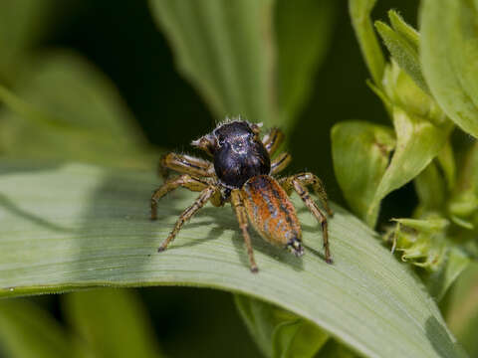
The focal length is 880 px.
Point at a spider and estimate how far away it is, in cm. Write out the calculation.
Location: (245, 186)
Endpoints: (167, 154), (325, 222)
Size in pixels = sqrt((325 - 167)^2 + (222 - 154)^2) = 172 px
Real size: about 1.0 cm
Depth = focal length * real size / size in pixels = 880 * 1.0 / 172 = 5.1 cm
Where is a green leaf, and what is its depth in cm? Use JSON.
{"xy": [409, 152], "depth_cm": 4.3}
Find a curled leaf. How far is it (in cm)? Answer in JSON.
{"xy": [360, 163], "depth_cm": 4.5}
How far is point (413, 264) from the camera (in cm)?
4.4
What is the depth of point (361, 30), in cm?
4.5
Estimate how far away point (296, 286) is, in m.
0.039
